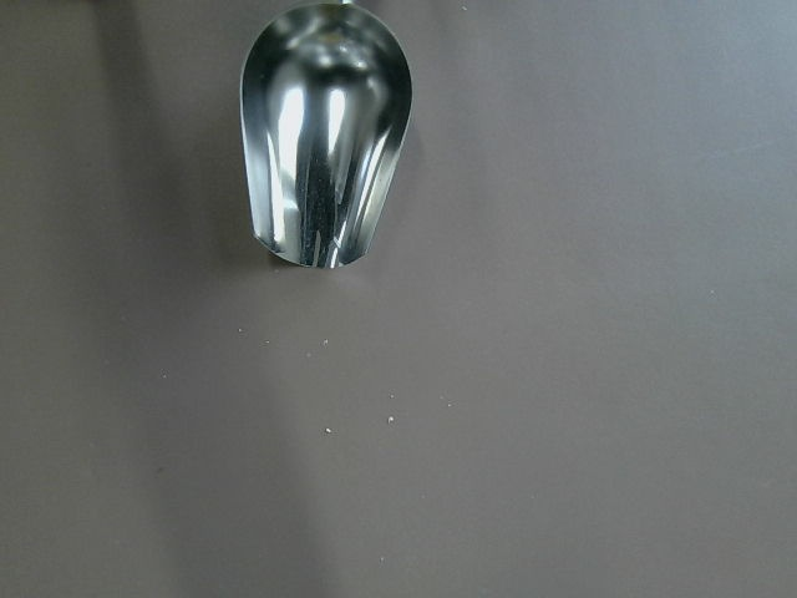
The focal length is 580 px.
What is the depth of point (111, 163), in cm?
35.5
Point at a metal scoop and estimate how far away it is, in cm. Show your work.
Location: (325, 80)
Opposite edges: (243, 134), (404, 134)
Size in pixels = 404 - 243 = 161 px
True size ~ 9.2 cm
Distance from the camera = focal length * true size / size in pixels = 580 * 9.2 / 161 = 33.1 cm
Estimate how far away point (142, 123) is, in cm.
35.6
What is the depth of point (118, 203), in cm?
35.5
